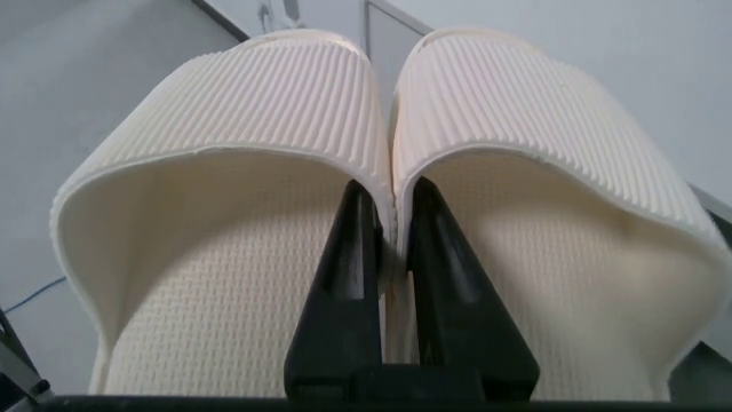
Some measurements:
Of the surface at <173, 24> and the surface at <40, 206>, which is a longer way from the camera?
The surface at <173, 24>
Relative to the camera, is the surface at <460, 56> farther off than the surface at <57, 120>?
No
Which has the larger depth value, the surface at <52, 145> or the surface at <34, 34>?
The surface at <34, 34>
